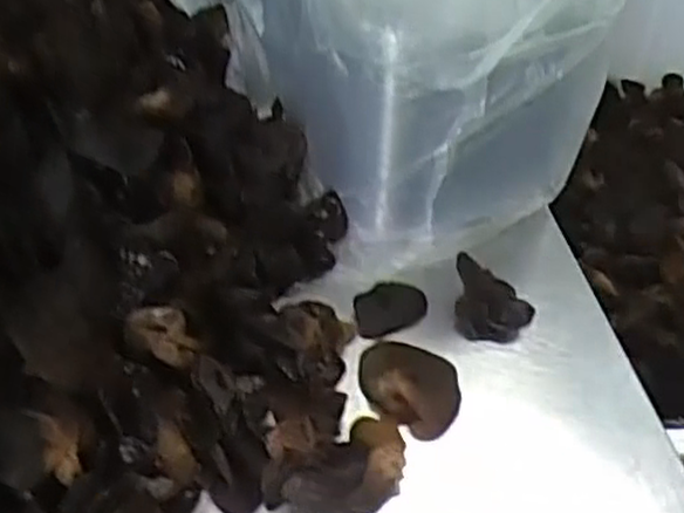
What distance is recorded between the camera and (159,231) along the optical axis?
385 mm

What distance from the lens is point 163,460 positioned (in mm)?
333

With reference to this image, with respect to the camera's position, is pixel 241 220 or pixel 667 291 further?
pixel 667 291

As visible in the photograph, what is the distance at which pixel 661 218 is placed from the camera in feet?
2.373

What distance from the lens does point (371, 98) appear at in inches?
14.19

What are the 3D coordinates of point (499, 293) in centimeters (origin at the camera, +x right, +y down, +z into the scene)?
(7.5, 1.8, 41.5)

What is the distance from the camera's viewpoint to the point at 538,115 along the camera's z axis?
0.404 m

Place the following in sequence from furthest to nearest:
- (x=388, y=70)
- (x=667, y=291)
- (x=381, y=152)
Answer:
(x=667, y=291), (x=381, y=152), (x=388, y=70)

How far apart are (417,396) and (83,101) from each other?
22.2 cm

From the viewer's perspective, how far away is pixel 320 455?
1.114ft

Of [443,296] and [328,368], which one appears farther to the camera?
[443,296]

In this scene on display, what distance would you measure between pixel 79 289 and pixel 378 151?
0.142 meters

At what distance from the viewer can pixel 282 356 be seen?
376 millimetres

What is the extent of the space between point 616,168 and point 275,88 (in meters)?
0.463

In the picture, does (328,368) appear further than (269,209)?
No

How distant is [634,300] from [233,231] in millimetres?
360

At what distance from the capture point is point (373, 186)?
1.322 ft

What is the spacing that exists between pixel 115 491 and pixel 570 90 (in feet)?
0.865

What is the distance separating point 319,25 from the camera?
0.348 metres

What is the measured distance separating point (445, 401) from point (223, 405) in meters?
0.097

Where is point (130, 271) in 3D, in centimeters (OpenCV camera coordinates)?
(-9.1, 0.6, 37.5)

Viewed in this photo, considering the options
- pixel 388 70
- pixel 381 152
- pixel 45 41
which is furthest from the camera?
pixel 45 41

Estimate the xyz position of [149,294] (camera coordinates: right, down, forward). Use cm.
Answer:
(-8.1, 1.6, 37.1)
